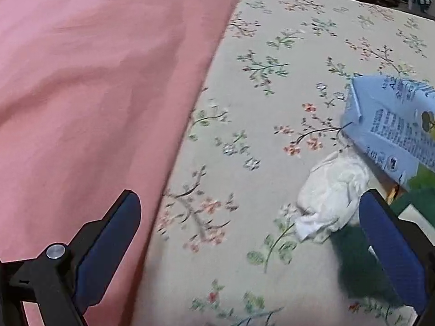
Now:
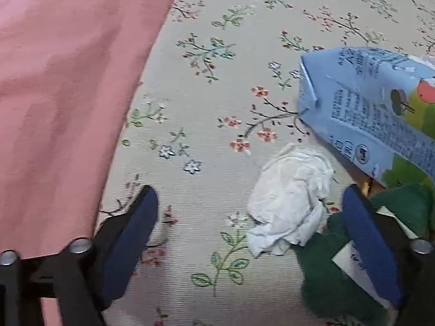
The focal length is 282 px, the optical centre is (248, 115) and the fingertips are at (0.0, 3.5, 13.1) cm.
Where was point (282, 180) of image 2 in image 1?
[328, 180]
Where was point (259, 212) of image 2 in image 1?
[308, 204]
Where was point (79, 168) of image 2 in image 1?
[149, 155]
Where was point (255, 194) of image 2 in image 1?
[305, 190]
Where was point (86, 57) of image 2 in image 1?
[157, 58]
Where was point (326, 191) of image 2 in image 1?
[362, 192]
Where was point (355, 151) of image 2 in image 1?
[387, 161]
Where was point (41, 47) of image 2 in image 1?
[115, 42]
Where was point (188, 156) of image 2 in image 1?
[249, 155]
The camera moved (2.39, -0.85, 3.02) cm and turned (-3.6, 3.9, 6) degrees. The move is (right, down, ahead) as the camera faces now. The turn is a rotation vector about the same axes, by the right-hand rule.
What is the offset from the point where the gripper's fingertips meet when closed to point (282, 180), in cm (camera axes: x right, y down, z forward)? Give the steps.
In image 1: (328, 180)
Lens distortion: too large to triangulate
Depth ≈ 14.0 cm
Right of the camera = (x − centre x) × depth / focal length = (282 − 248) × 14.0 / 282 = 1.7 cm
Down from the camera = (y − centre y) × depth / focal length = (180 − 115) × 14.0 / 282 = 3.2 cm
From the fingertips = (right, down, depth) − fingertips = (1.7, 3.2, 14.0) − (0.0, 3.5, 13.1) = (1.7, -0.3, 0.9) cm
Would the fingertips close on that exact spot? maybe
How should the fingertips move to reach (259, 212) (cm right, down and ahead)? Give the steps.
In image 1: (308, 204)
Lens distortion: too large to triangulate
Depth ≈ 13.3 cm
Right of the camera ≈ 0.5 cm
Down from the camera ≈ 4.8 cm
From the fingertips = (right, down, depth) − fingertips = (0.5, 4.8, 13.3) − (0.0, 3.5, 13.1) = (0.5, 1.3, 0.2) cm
Would the fingertips close on that exact spot? maybe
